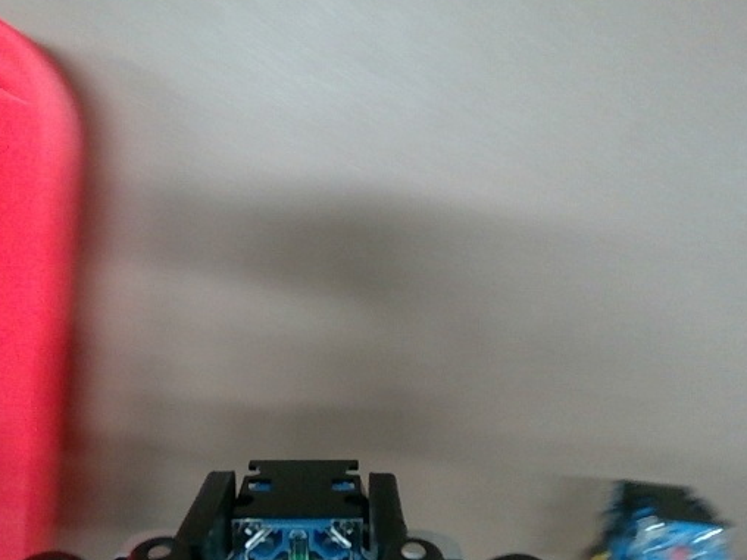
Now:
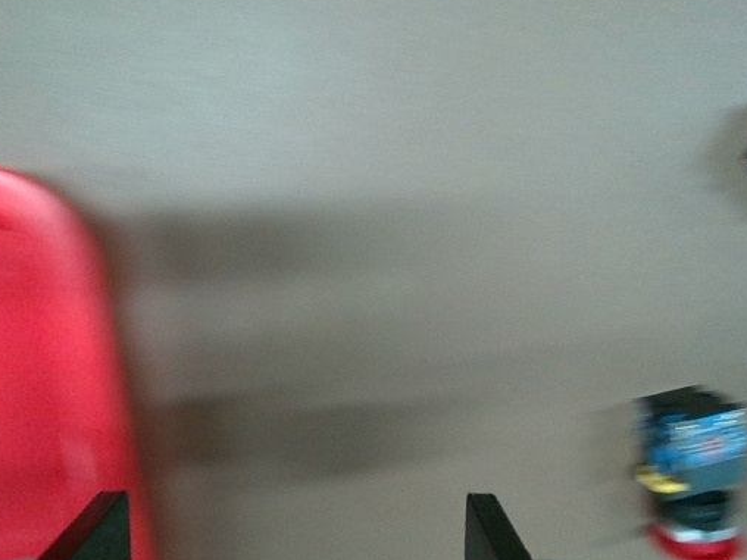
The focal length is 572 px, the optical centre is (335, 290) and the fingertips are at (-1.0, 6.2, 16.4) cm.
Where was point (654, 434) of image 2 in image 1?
[618, 521]
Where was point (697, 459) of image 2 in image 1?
out of view
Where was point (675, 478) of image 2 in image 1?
out of view
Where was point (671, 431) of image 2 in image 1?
[638, 526]
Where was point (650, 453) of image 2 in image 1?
[608, 541]
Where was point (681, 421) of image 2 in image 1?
[649, 516]
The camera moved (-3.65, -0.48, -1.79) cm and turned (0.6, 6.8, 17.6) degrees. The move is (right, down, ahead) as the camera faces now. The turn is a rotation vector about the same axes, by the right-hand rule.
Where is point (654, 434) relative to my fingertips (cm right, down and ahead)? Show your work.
In image 1: (618, 521)
Lens distortion: small
Corrected for the turn = (618, 521) rotated by (-0.6, -6.8, -17.6) degrees = (593, 433)
Parallax in x = 593 - 654 = -61 px
Pixels from centre = 593 - 335 = 258 px
Depth = (focal length * move right - pixels from centre * move ahead) / parallax = (572 * (-3.65) - 258 * (-1.79)) / (-61) = (-2087.8 - (-461.82)) / (-61) = -1625.98 / (-61) = 26.7 cm
Right of the camera ~ 15.1 cm
Down from the camera ~ 6.8 cm
Offset = (right, down, depth) - fingertips = (15.1, 6.8, 26.7) - (-1.0, 6.2, 16.4) = (16.1, 0.6, 10.3) cm
Between the fingers? no
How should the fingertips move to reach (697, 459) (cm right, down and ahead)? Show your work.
In image 1: out of view, so can't triangulate
Depth ~ 25.4 cm
Right of the camera ~ 16.3 cm
Down from the camera ~ 7.6 cm
Offset = (right, down, depth) - fingertips = (16.3, 7.6, 25.4) - (-1.0, 6.2, 16.4) = (17.3, 1.4, 9.0) cm
Between the fingers? no
